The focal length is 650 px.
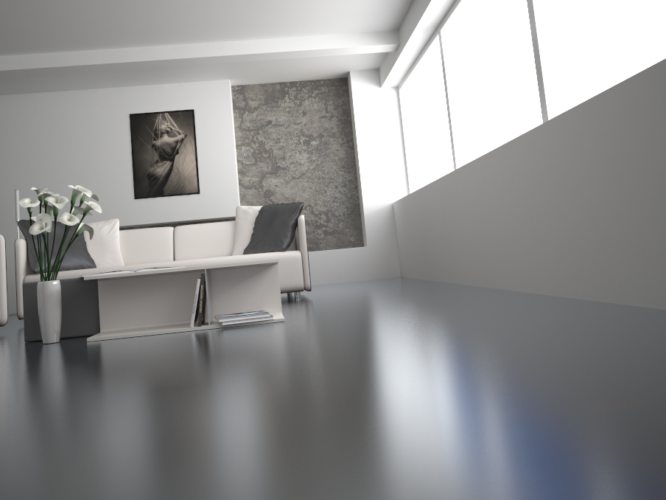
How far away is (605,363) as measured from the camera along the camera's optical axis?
5.04 ft

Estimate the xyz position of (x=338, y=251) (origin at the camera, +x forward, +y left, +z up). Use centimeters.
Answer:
(760, -6, -1)

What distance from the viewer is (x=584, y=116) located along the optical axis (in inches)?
110

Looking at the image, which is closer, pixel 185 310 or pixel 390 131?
pixel 185 310

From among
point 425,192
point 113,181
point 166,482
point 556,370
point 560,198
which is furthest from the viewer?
point 113,181

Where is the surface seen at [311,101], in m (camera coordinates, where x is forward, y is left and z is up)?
(7.89, 0.27, 1.83)

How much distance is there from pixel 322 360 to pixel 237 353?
0.44m

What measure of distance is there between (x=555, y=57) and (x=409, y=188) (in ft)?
13.1

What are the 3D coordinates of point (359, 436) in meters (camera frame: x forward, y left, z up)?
(1.12, -0.04, -0.31)

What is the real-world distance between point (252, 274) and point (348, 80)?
488 cm

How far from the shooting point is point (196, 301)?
129 inches

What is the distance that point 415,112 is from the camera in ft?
25.3

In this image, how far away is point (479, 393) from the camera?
1.35 m

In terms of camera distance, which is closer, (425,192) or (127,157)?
(425,192)

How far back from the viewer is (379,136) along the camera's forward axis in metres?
7.66

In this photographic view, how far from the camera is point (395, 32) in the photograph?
635 centimetres

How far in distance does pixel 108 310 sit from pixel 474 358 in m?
2.35

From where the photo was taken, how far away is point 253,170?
25.6 feet

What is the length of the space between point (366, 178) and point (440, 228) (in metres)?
2.28

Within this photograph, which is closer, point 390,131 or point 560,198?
point 560,198

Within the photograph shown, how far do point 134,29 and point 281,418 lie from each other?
5.23 m

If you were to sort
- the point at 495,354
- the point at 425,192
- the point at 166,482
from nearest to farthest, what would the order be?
1. the point at 166,482
2. the point at 495,354
3. the point at 425,192

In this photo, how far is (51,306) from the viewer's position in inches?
129
